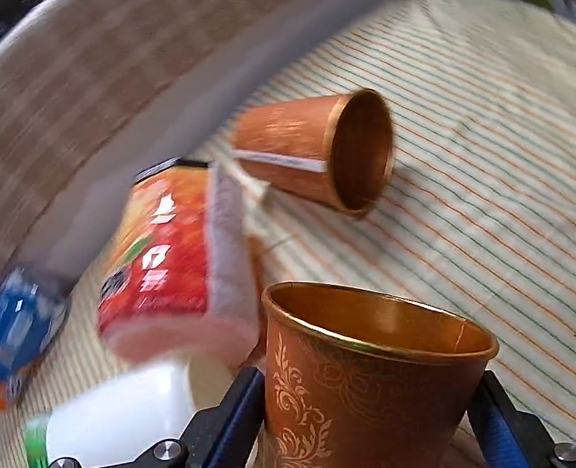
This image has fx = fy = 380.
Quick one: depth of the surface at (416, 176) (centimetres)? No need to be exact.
23 centimetres
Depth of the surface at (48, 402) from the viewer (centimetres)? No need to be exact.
25 centimetres
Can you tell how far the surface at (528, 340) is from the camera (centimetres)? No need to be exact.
15 centimetres
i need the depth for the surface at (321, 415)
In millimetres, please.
83 millimetres
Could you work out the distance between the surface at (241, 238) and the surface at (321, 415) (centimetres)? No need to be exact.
13 centimetres
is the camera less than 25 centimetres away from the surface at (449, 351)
Yes
